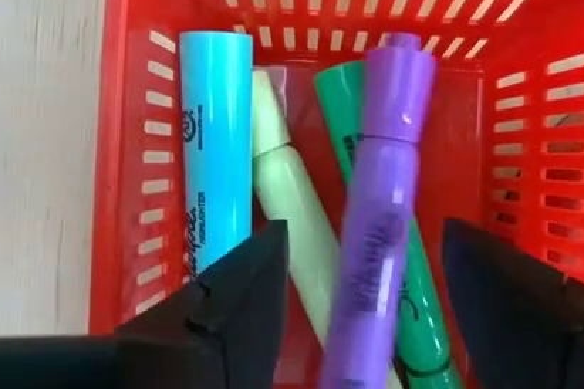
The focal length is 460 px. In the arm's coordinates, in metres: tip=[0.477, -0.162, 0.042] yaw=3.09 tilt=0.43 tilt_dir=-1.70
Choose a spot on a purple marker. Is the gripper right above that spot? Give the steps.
Purple marker: at (375, 229)
Spot straight below the gripper: (368, 230)
Offset right in the picture ~ 0.002 m
Offset up in the picture ~ 0.000 m
Picture right, in the arm's axes = (cos(yaw), sin(yaw)) = (cos(3.09), sin(3.09)) = (-0.999, 0.052)
Picture up, in the arm's axes = (-sin(yaw), cos(yaw)) = (-0.052, -0.999)
Move = offset right * picture right + offset up * picture up = 0.002 * (-0.999, 0.052) + 0.000 * (-0.052, -0.999) = (-0.002, 0.000) m
New position = tip + move = (0.477, -0.162) + (-0.002, 0.000) = (0.475, -0.162) m
Distance to move = sqrt((-0.002)**2 + 0.000**2) = 0.002 m
Lined up (within 0.02 m)? 0.002 < 0.02, so yes
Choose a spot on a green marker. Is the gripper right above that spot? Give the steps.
Green marker: at (411, 300)
Spot straight below the gripper: (368, 230)
Offset right in the picture ~ 0.014 m
Offset up in the picture ~ -0.021 m
Picture right, in the arm's axes = (cos(yaw), sin(yaw)) = (cos(3.09), sin(3.09)) = (-0.999, 0.052)
Picture up, in the arm's axes = (-sin(yaw), cos(yaw)) = (-0.052, -0.999)
Move = offset right * picture right + offset up * picture up = 0.014 * (-0.999, 0.052) + (-0.021) * (-0.052, -0.999) = (-0.013, 0.022) m
New position = tip + move = (0.477, -0.162) + (-0.013, 0.022) = (0.464, -0.140) m
Distance to move = sqrt((-0.013)**2 + 0.022**2) = 0.026 m
Lined up (within 0.02 m)? 0.026 >= 0.02, so no
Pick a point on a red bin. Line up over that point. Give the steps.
Red bin: at (155, 131)
Spot straight below the gripper: (368, 230)
Offset right in the picture ~ -0.052 m
Offset up in the picture ~ 0.024 m
Picture right, in the arm's axes = (cos(yaw), sin(yaw)) = (cos(3.09), sin(3.09)) = (-0.999, 0.052)
Picture up, in the arm's axes = (-sin(yaw), cos(yaw)) = (-0.052, -0.999)
Move = offset right * picture right + offset up * picture up = -0.052 * (-0.999, 0.052) + 0.024 * (-0.052, -0.999) = (0.051, -0.027) m
New position = tip + move = (0.477, -0.162) + (0.051, -0.027) = (0.528, -0.189) m
Distance to move = sqrt(0.051**2 + (-0.027)**2) = 0.058 m
Lined up already (within 0.02 m)? 0.058 >= 0.02, so no
